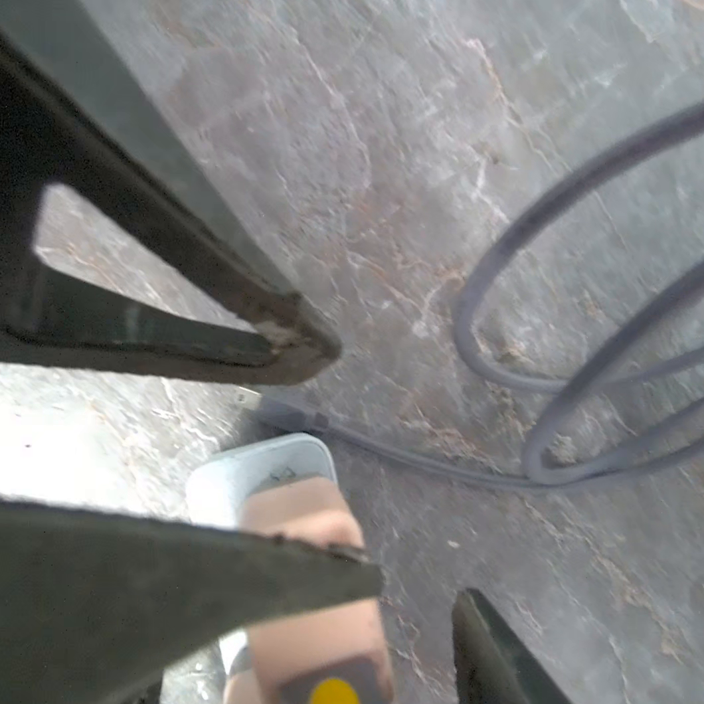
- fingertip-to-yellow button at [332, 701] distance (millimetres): 26
